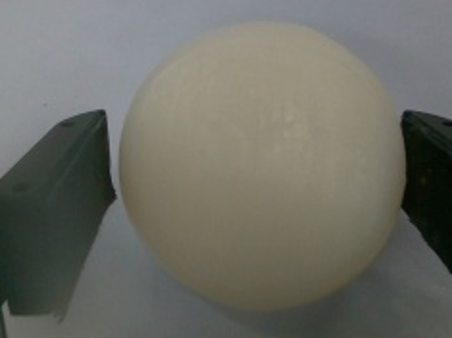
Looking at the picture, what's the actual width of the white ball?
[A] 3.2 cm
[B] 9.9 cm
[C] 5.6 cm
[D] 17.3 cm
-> [C]
